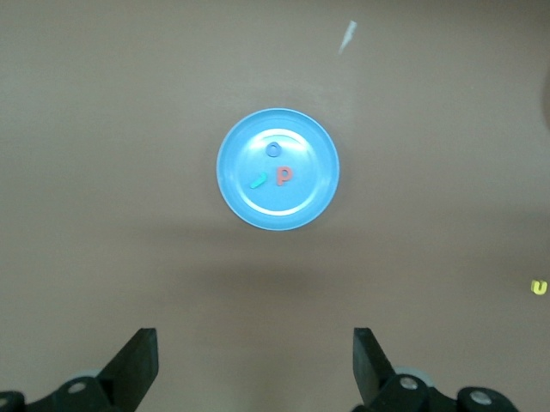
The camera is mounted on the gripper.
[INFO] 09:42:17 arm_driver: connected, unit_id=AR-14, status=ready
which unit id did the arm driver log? The arm driver logged unit id AR-14.
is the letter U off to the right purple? No, it's yellow.
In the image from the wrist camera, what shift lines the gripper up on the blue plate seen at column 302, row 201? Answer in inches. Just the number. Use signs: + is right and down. [2.0, -1.6]
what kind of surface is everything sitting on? It's a plain, smooth grey-beige surface with some faint reflections.
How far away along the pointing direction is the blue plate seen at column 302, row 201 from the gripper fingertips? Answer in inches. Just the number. 15.8
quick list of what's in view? Plate, small toy letters, dark gripper fingers.
